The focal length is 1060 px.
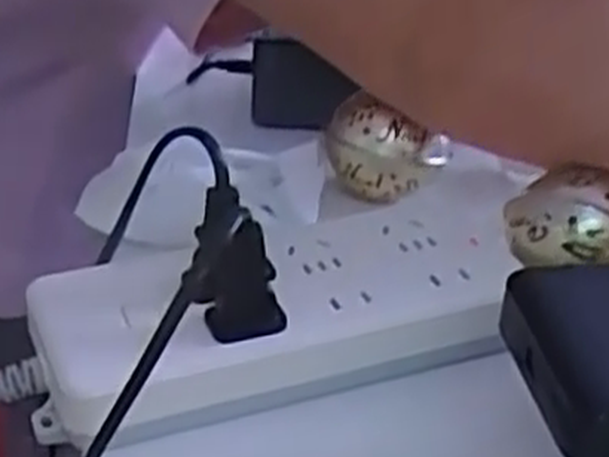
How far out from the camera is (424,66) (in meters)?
0.457

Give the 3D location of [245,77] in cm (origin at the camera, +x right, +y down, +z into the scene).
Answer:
(-3.3, -8.5, 60.0)

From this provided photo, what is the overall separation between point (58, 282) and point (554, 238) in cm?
19.1

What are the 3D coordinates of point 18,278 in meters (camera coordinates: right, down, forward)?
(-0.204, 0.035, 0.748)

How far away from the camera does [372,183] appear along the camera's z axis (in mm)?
486

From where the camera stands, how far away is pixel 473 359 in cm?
41.0

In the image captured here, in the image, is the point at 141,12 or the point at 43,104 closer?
the point at 141,12

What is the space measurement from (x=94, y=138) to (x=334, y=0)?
20.4cm

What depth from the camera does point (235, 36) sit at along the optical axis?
1.797 feet

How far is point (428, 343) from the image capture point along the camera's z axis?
397 mm

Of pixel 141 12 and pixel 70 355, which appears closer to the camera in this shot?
pixel 70 355

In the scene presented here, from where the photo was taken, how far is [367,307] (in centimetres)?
39.0

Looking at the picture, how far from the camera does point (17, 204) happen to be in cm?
71.1

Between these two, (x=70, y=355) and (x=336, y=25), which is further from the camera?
(x=336, y=25)

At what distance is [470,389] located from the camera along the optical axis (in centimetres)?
41.6

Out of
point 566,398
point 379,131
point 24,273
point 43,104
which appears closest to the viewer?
point 566,398

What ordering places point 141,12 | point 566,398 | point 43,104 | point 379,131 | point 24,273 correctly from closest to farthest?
point 566,398 < point 379,131 < point 141,12 < point 43,104 < point 24,273

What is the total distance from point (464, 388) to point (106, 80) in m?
0.303

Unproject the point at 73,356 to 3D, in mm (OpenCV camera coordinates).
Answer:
(-81, 45, 369)

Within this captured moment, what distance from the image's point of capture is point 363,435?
40.8 cm

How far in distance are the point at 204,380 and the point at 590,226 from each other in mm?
163

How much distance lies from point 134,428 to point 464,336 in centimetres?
12.9

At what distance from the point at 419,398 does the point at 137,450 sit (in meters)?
0.113
